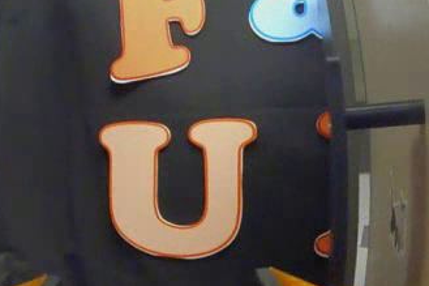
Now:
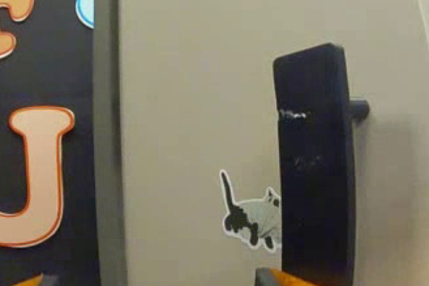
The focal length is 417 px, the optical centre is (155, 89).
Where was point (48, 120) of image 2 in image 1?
[229, 132]
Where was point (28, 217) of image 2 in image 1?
[203, 228]
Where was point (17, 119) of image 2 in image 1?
[196, 131]
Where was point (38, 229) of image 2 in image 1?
[213, 240]
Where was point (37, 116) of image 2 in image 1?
[217, 129]
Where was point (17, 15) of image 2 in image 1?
[189, 28]
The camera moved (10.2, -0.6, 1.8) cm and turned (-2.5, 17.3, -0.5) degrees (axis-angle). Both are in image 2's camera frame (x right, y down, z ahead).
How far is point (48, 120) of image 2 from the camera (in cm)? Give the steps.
Same point in image 1: (229, 132)
Lens distortion: too large to triangulate
Estimated depth: about 76.4 cm
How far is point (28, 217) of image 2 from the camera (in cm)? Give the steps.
Same point in image 1: (203, 228)
Lens distortion: too large to triangulate
Estimated depth: about 73.7 cm
